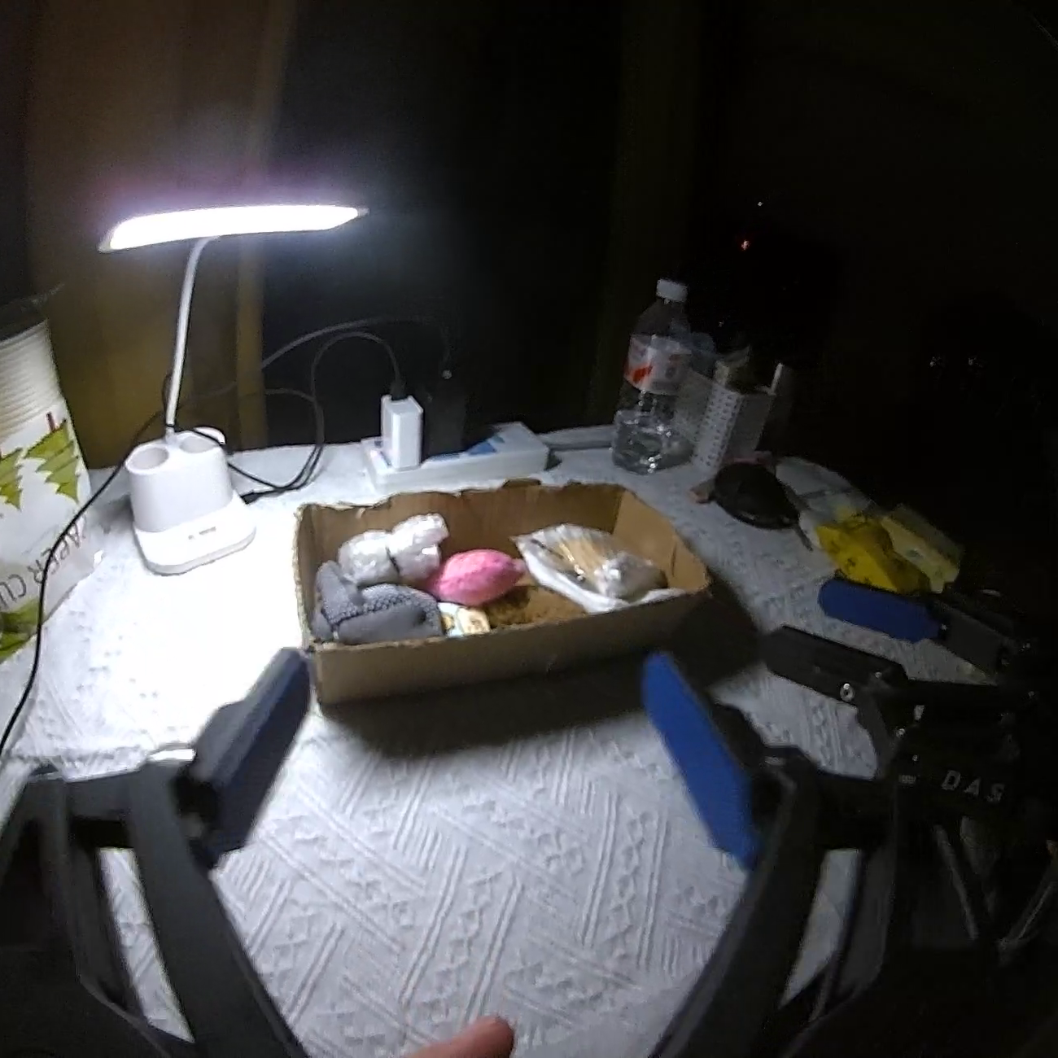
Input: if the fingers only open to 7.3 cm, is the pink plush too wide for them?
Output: no
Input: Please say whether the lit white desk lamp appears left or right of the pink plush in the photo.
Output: left
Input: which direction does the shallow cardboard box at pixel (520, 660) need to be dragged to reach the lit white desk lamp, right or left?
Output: left
